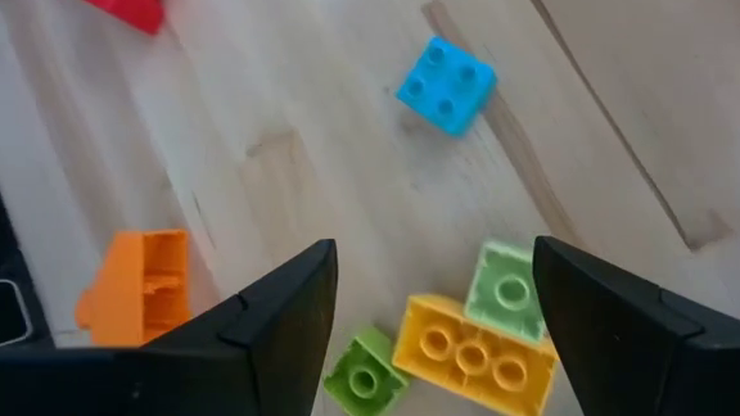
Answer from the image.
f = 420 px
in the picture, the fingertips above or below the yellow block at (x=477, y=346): above
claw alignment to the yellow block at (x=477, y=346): right: 19 millimeters and down: 65 millimeters
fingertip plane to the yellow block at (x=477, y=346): 43 millimeters
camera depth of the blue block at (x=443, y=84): 179 millimeters
